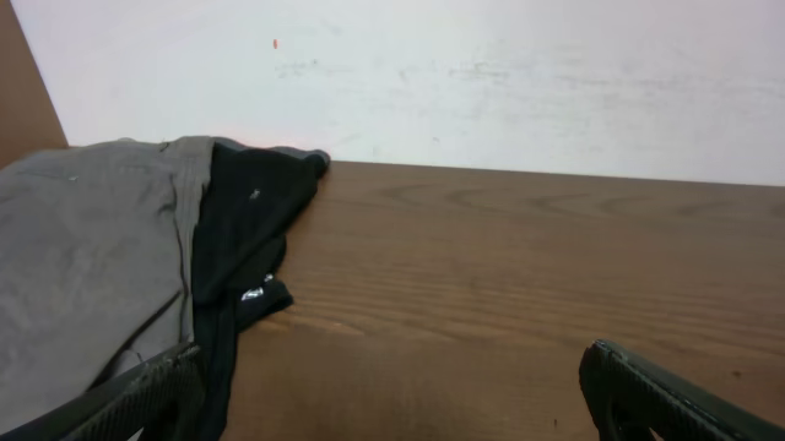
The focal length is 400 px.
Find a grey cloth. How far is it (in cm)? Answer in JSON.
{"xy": [99, 201], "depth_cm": 38.4}
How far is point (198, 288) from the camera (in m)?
0.313
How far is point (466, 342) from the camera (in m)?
0.319
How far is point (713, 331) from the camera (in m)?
0.342
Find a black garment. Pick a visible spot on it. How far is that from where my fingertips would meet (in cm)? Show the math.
Where the fingertips would meet: pixel (391, 361), depth: about 9.5 cm
Black garment: pixel (263, 179), depth: about 49.0 cm
Ahead = object depth - fingertip depth = 49.0 - 9.5 = 39.5 cm
Right of the fingertips: about -16.2 cm
Down from the fingertips: about -8.5 cm
Total distance = sqrt(ahead^2 + right^2 + down^2) = sqrt(39.5^2 + (-16.2)^2 + (-8.5)^2) = 43.5 cm
